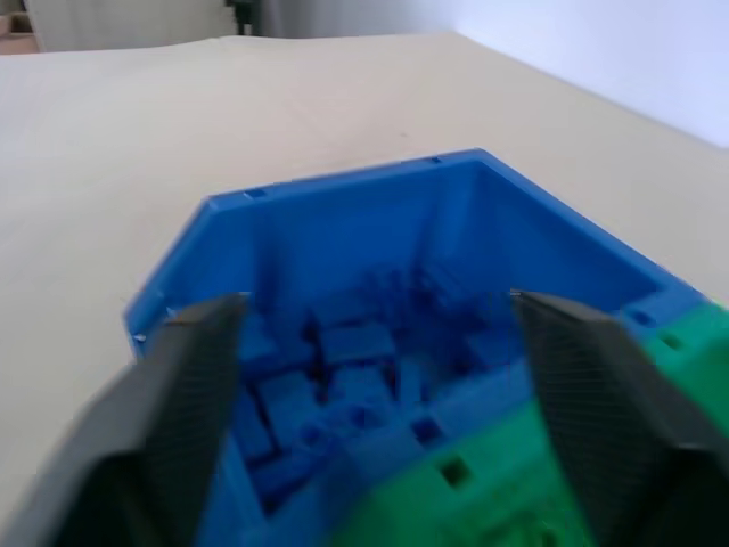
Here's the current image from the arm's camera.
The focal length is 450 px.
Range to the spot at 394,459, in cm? 10.1 centimetres or so.
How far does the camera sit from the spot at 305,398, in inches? Looks like 6.8 inches.
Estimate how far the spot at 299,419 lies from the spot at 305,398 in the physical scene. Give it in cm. Roughly 1.0 centimetres in a straight line.
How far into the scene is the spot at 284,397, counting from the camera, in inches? 6.8 inches, roughly.
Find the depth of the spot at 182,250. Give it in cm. Close to 16.1 centimetres.
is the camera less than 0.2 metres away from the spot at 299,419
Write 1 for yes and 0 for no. 1
